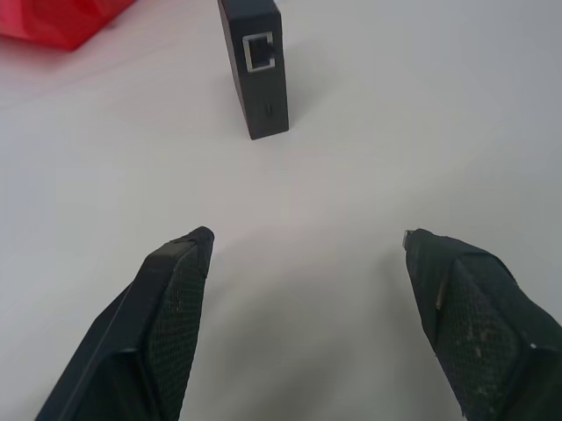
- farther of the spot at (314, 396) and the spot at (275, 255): the spot at (275, 255)
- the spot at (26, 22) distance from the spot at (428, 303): 0.26m
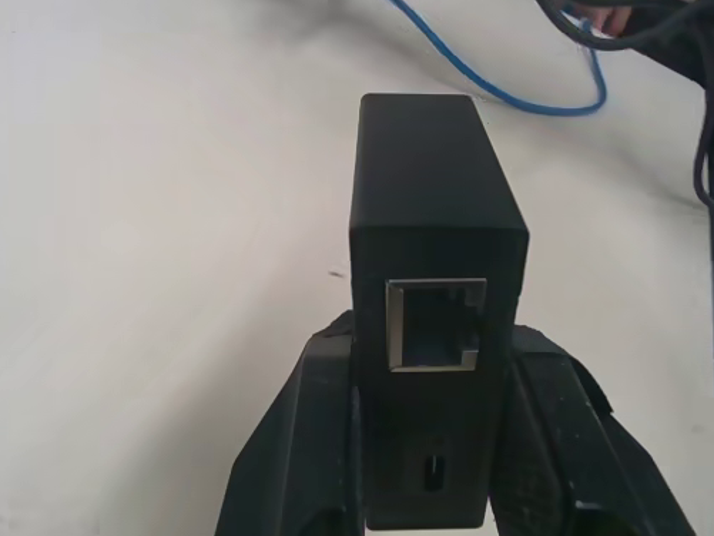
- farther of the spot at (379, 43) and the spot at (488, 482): the spot at (379, 43)
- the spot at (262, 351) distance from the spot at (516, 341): 0.11m
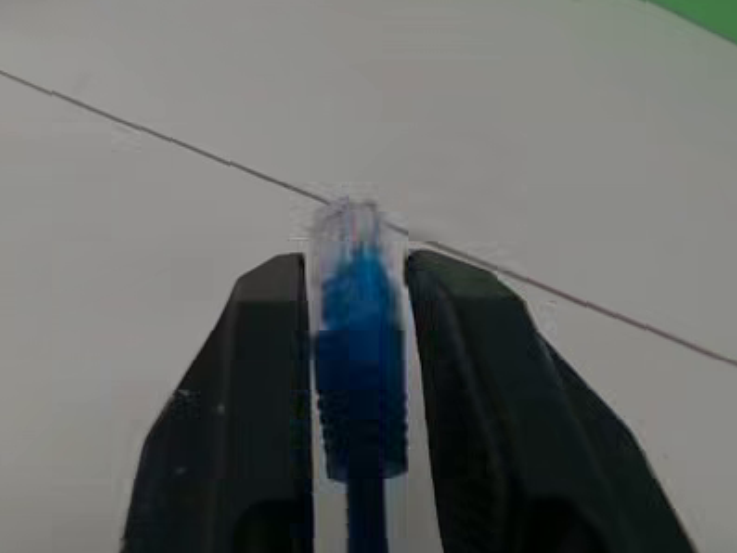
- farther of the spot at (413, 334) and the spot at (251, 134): the spot at (251, 134)
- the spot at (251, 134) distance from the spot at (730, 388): 0.13m
